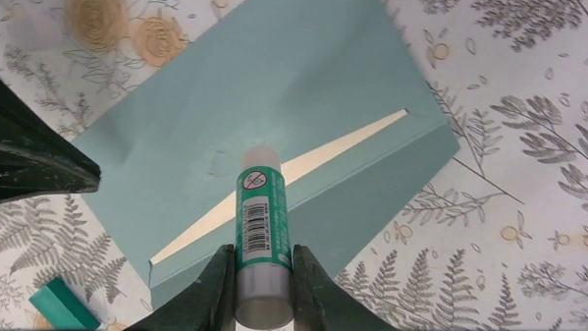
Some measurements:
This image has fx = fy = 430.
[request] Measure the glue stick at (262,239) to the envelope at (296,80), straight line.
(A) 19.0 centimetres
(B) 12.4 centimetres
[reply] (B) 12.4 centimetres
